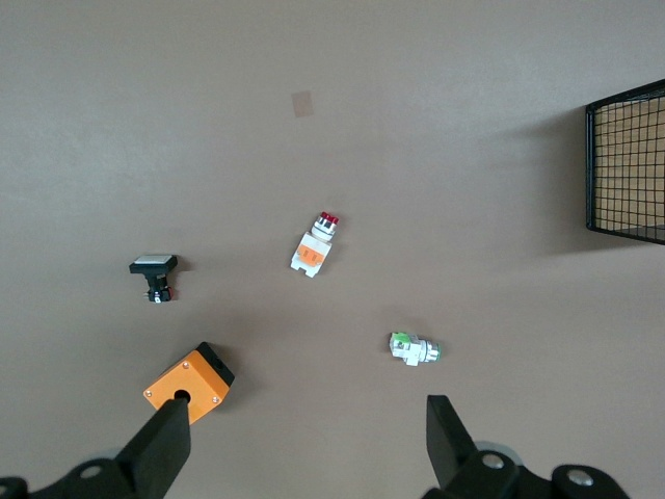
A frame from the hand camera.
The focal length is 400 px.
i need the depth for point (394,183)
Report lengths in cm.
51.2
How much is the distance from point (314,98) to point (14,239) (cm)?
44.4
Checking: how far is point (394,183) from point (611,298) (cm)?
33.2
How far into the scene is point (314,98), counting from the camera (cm)?
49.3
How far does the camera sit from point (266,351) (cm)?
56.3
How far from the camera would you say point (611,298) is (cm)?
53.5
